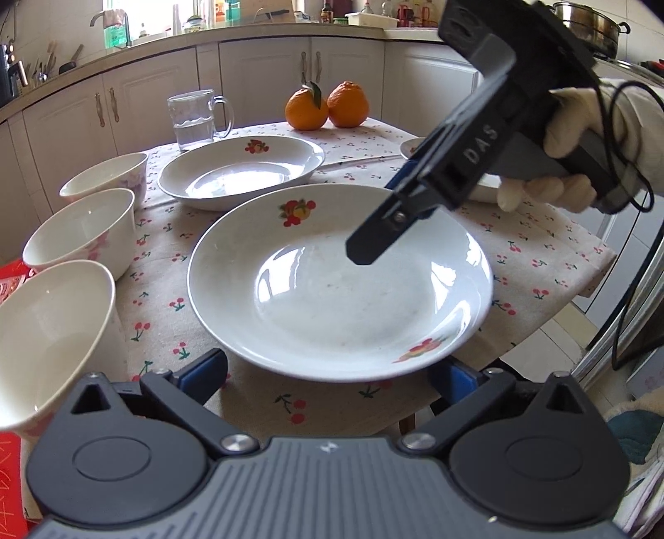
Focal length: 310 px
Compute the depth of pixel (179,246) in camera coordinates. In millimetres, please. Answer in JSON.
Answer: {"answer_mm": 236}
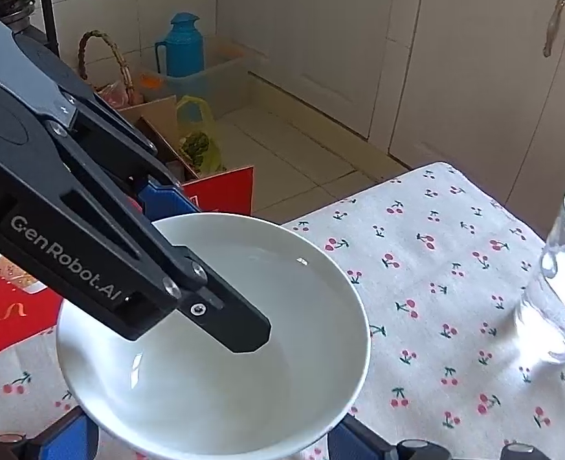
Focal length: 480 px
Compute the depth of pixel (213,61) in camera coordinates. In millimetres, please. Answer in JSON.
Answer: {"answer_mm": 1579}
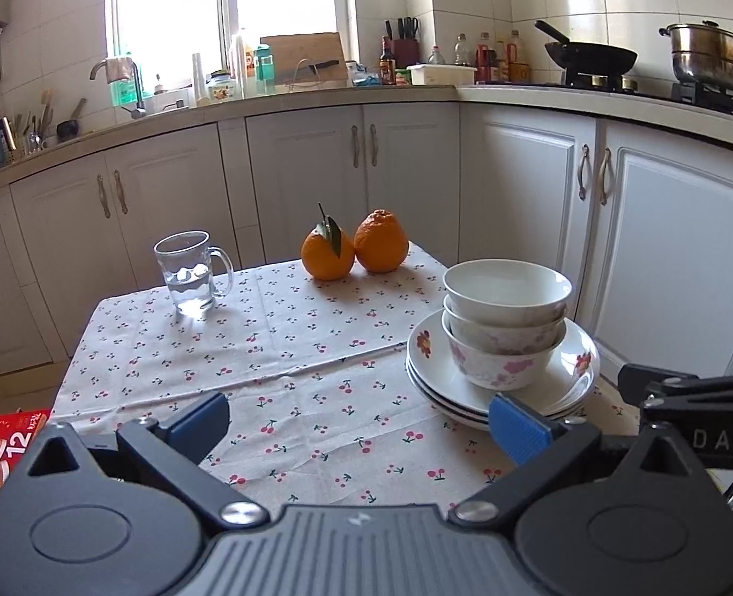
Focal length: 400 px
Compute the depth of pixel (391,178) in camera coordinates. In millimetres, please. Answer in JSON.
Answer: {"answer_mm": 1333}
